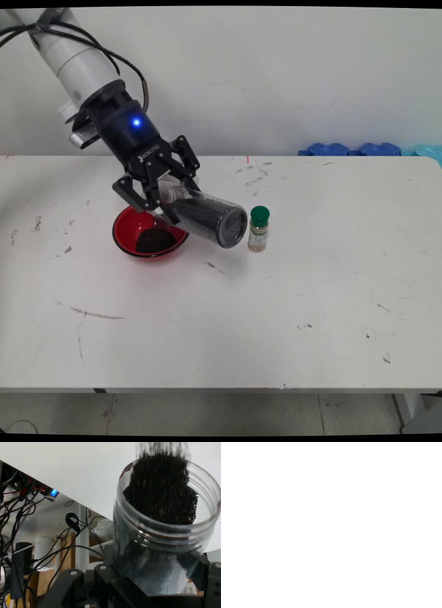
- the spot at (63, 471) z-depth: 39cm
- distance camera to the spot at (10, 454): 35cm
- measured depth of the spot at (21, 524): 172cm
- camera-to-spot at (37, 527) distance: 178cm
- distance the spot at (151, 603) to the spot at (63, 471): 33cm
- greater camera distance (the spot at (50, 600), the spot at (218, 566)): the spot at (218, 566)
